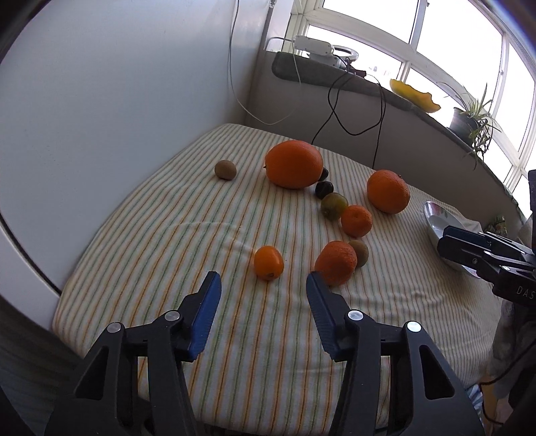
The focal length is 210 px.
Prompt: is the tiny orange fruit @ [268, 265] thinner than 1 cm across
1. Yes
2. No
Response: 2

Prompt: Distance from camera: which is greater, the small brown fruit @ [226, 170] or the tiny orange fruit @ [268, 265]?
1. the small brown fruit
2. the tiny orange fruit
Response: 1

Prompt: The striped cloth @ [263, 376] from the green fruit @ [334, 203], distance?
1. 19.4 cm
2. 29.5 cm
Response: 1

